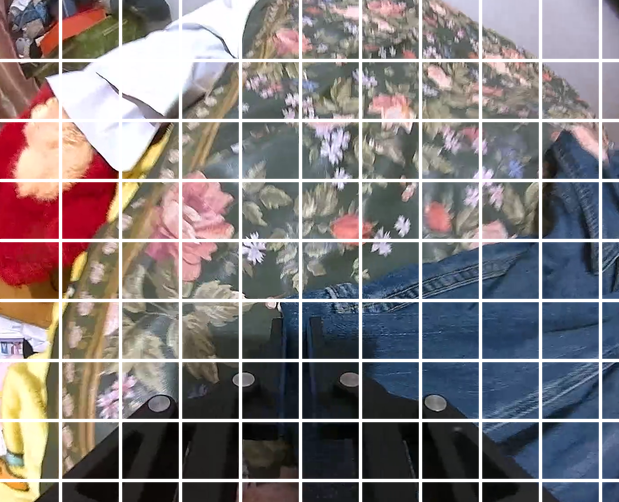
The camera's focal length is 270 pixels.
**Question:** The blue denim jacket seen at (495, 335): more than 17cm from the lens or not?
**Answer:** No

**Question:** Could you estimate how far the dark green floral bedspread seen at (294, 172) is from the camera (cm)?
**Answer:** 15.8

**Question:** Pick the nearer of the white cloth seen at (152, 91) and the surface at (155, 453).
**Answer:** surface at (155, 453)

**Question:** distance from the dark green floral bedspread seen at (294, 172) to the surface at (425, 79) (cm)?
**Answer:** 24.7

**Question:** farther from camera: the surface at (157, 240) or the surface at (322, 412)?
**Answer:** surface at (157, 240)

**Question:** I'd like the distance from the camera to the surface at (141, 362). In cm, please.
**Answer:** 9.9

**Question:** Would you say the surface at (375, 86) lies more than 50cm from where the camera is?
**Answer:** No

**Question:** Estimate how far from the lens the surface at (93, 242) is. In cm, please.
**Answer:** 13.4

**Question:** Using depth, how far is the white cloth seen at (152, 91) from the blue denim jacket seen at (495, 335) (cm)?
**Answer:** 37.2

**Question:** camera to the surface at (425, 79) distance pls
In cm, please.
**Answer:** 26.4

